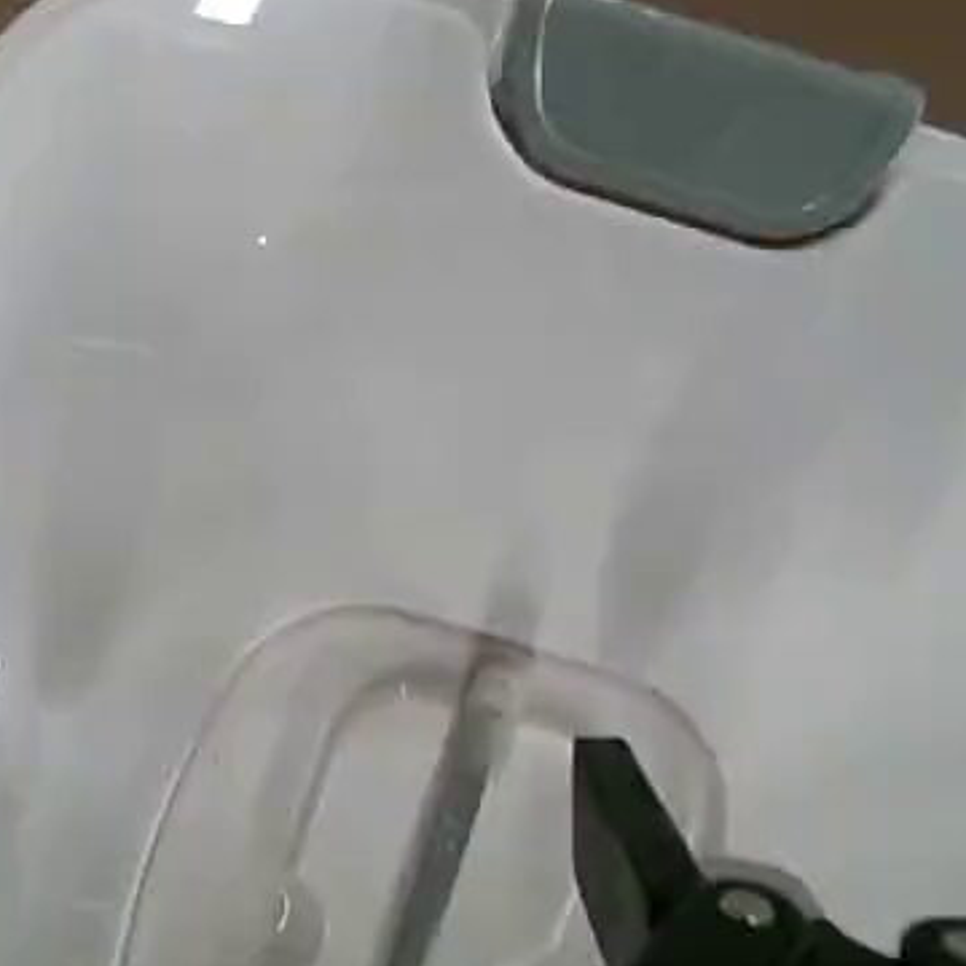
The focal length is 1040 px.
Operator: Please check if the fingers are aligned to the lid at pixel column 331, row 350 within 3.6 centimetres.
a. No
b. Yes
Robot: a
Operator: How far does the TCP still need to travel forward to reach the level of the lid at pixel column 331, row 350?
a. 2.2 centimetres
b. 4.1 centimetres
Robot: a
